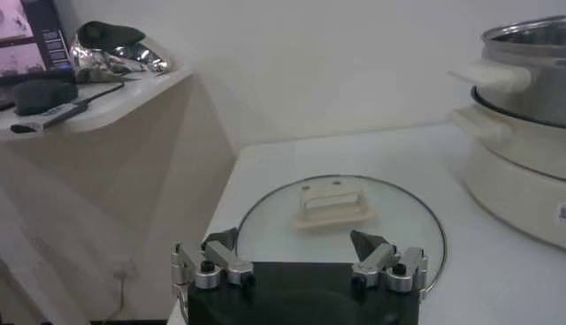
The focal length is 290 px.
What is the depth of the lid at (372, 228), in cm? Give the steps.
Real size ≈ 27.8 cm
Endpoints: (250, 209), (444, 240)
Apparent size = √((444 - 250)² + (240 - 209)²) = 196 px
Depth = focal length · real size / apparent size = 290 · 27.8 / 196 = 41.1 cm
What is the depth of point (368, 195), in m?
0.463
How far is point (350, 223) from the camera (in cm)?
41.2
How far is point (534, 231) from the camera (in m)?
0.334
